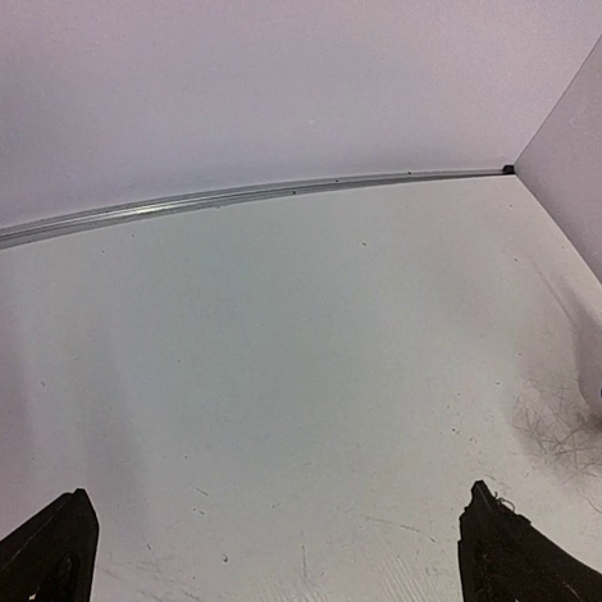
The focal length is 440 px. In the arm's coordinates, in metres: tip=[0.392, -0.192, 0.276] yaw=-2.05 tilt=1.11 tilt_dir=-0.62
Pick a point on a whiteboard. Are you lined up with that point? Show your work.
Whiteboard: pixel (278, 387)
Going straight down, the gripper lands at: (196, 561)
Offset right in the picture ≈ 0.068 m
Offset up in the picture ≈ 0.167 m
Picture right, in the arm's axes = (cos(yaw), sin(yaw)) = (cos(-2.05), sin(-2.05)) = (-0.461, -0.887)
Picture up, in the arm's axes = (-sin(yaw), cos(yaw)) = (0.887, -0.461)
Move = offset right × picture right + offset up × picture up = 0.068 × (-0.461, -0.887) + 0.167 × (0.887, -0.461) = (0.117, -0.137) m
New position = tip + move = (0.392, -0.192) + (0.117, -0.137) = (0.509, -0.329) m
Length of the move = √(0.117² + (-0.137)²) = 0.180 m
Lined up (within 0.02 m)? 0.180 ≥ 0.02, so no
